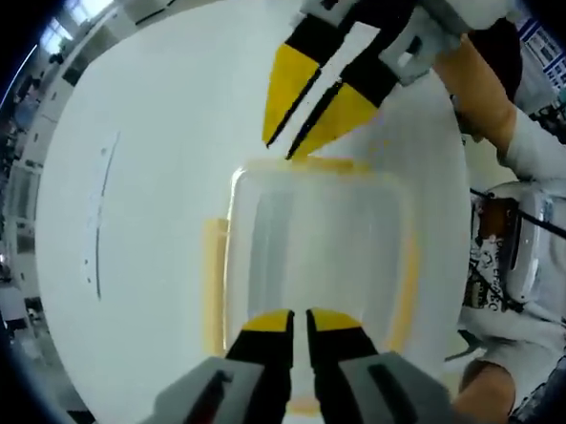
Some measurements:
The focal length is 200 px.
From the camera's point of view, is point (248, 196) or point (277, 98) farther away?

point (248, 196)

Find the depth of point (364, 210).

about 198 mm

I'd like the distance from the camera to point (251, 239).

about 204 mm

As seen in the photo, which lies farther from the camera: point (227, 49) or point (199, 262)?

point (227, 49)

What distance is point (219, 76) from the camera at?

about 238 mm

